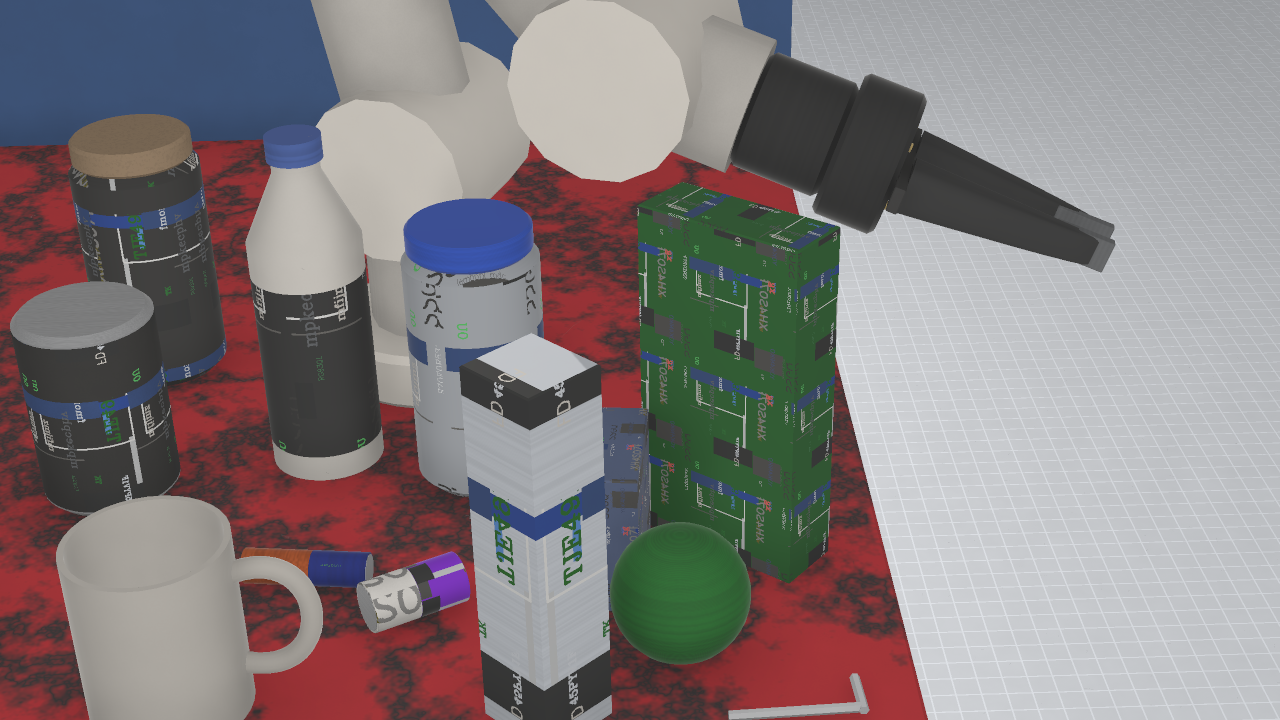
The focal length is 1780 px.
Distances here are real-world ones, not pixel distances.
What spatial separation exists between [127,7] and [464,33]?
0.265 m

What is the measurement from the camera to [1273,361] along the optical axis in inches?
104.74

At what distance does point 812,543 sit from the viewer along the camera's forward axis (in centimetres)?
90.9

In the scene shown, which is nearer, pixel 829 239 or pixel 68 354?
pixel 829 239

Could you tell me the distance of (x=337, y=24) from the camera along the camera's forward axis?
0.989 m

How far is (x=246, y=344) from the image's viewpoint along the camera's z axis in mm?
1143

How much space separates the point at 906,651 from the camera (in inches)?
33.57

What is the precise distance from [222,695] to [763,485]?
0.278 metres

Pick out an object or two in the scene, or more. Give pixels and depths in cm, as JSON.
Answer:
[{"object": "jar", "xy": [151, 230], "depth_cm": 104.2}, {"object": "hex key", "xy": [808, 709], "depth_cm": 81.0}]

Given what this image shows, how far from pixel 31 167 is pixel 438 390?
626mm

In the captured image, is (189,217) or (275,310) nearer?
(275,310)

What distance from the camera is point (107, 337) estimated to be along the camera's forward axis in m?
0.922

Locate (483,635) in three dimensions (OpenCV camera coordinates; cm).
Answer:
(-7.0, 12.3, 79.3)

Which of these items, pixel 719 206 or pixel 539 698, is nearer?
pixel 539 698

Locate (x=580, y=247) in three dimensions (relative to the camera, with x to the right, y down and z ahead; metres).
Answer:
(-0.042, -0.080, 1.263)

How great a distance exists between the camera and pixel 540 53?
3.007 ft

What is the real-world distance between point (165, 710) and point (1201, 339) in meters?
2.223

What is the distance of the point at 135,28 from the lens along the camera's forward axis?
141.2cm
